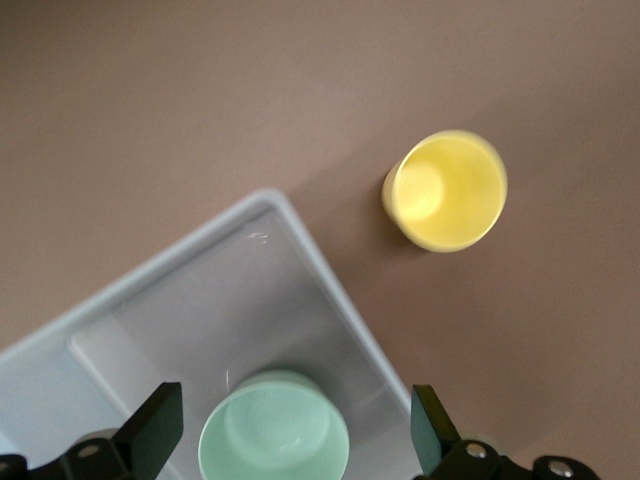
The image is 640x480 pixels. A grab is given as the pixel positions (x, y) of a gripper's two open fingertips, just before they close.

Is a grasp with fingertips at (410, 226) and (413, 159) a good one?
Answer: No

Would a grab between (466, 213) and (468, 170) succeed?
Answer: No

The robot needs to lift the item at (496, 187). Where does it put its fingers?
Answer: [[466, 249], [468, 132]]

